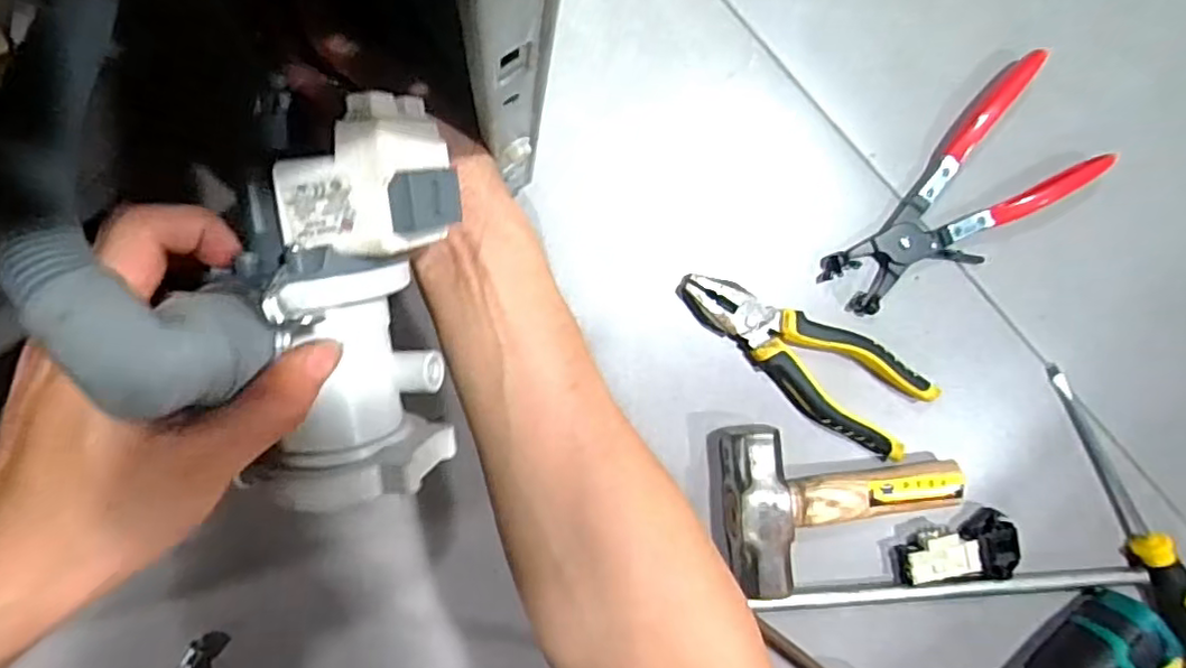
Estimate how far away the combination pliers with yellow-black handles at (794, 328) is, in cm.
48.1
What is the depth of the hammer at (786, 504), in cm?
47.8
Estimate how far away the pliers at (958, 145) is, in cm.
49.0
